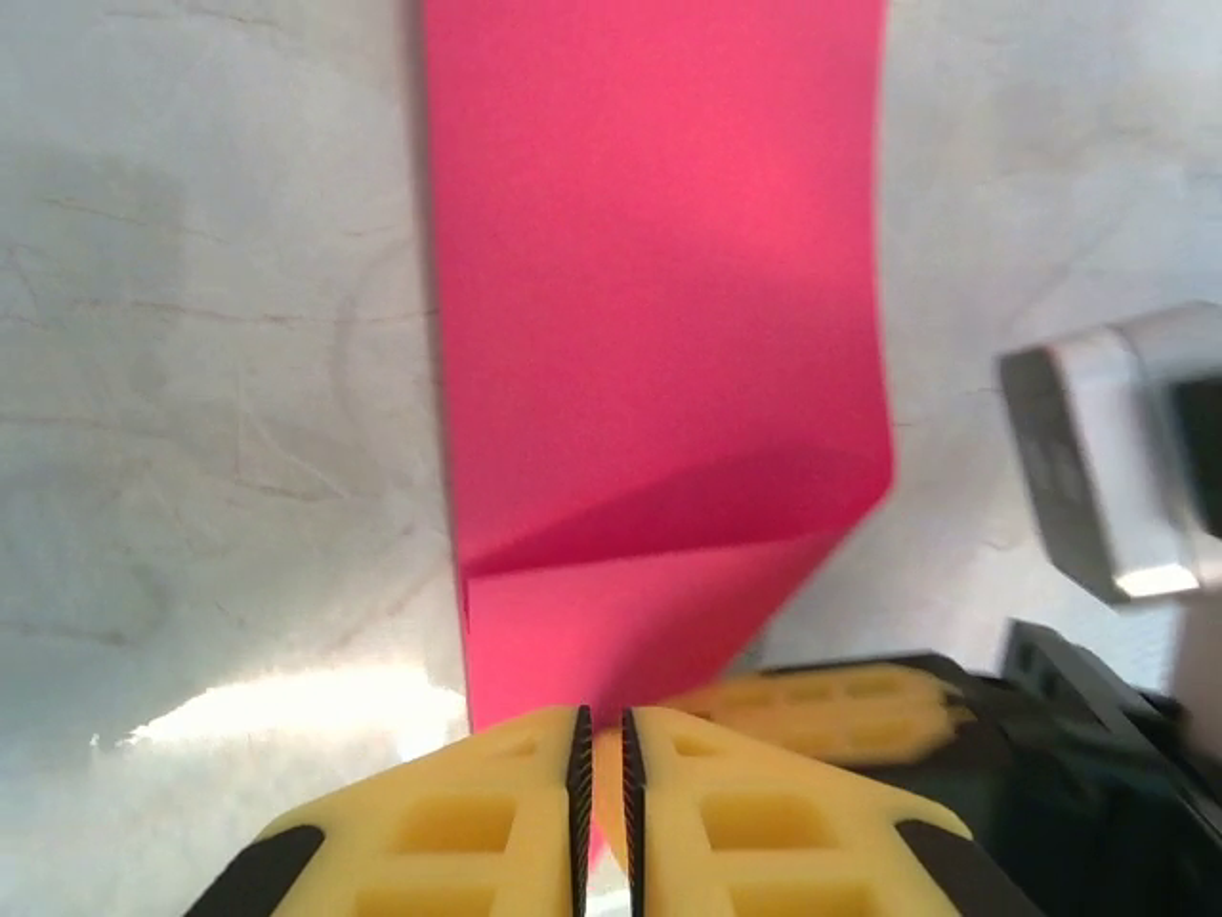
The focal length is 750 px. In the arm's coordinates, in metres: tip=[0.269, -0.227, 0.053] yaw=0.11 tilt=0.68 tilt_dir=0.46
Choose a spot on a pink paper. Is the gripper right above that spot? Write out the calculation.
Pink paper: at (655, 163)
Going straight down, the gripper lands at: (467, 636)
Error right in the picture ≈ 0.037 m
Error up in the picture ≈ 0.074 m
Picture right, in the arm's axes = (cos(yaw), sin(yaw)) = (cos(0.11), sin(0.11)) = (0.994, 0.110)
Picture up, in the arm's axes = (-sin(yaw), cos(yaw)) = (-0.110, 0.994)
Move = error right × picture right + error up × picture up = 0.037 × (0.994, 0.110) + 0.074 × (-0.110, 0.994) = (0.029, 0.078) m
Target = tip + move = (0.269, -0.227) + (0.029, 0.078) = (0.298, -0.149) m
Length of the move = √(0.029² + 0.078²) = 0.083 m
Lined up (within 0.02 m)? 0.083 ≥ 0.02, so no
